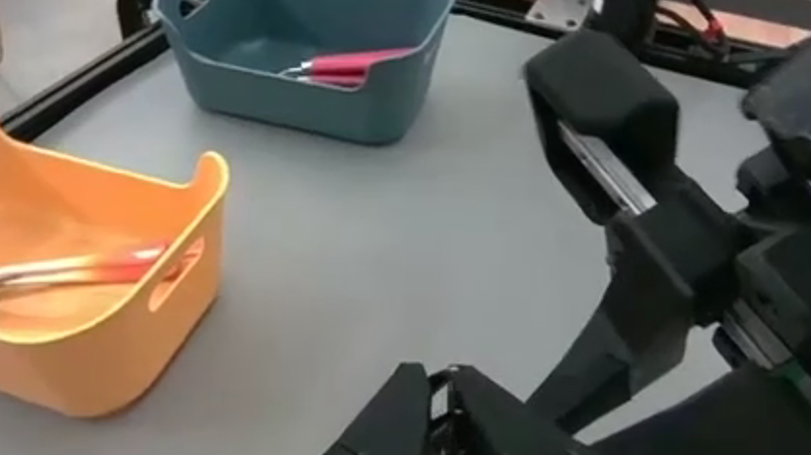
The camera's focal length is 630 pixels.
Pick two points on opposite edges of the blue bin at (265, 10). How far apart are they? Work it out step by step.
Real size: about 20.6 cm
Opposite edges: (157, 9), (430, 68)
Apparent size = sqrt((430 - 157)^2 + (68 - 9)^2) = 279 px
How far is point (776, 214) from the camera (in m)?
0.14
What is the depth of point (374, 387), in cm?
32.5
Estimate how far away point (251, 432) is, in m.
0.30
